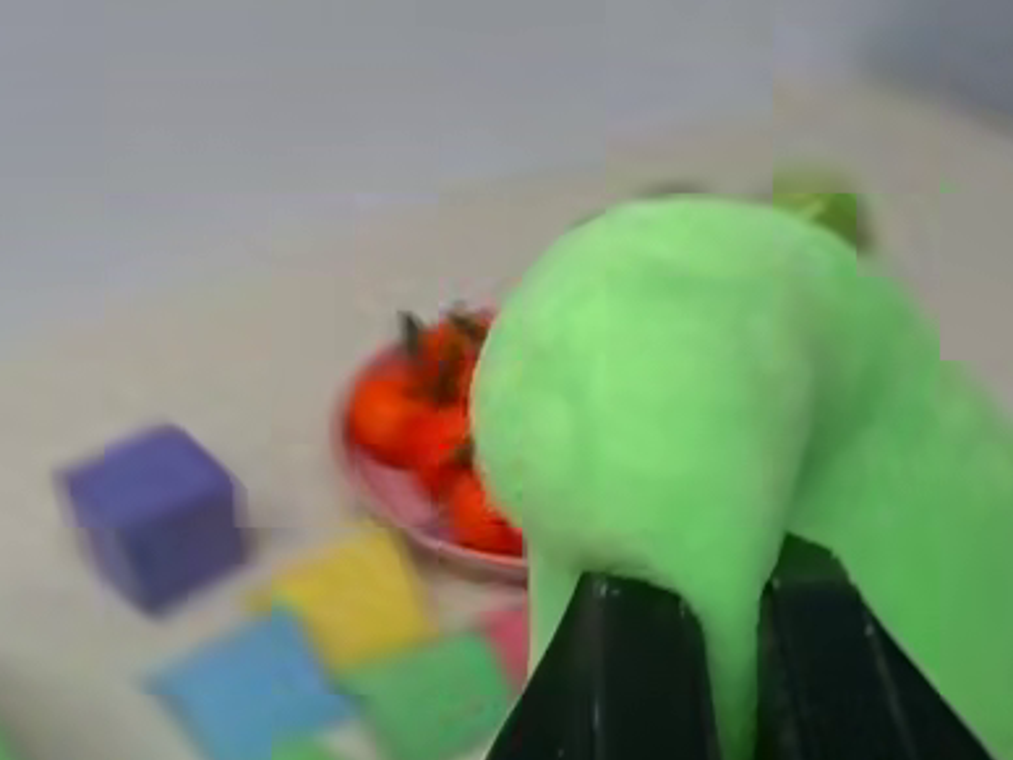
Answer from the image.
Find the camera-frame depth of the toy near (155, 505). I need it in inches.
Roughly 15 in.
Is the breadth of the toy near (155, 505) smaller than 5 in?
yep
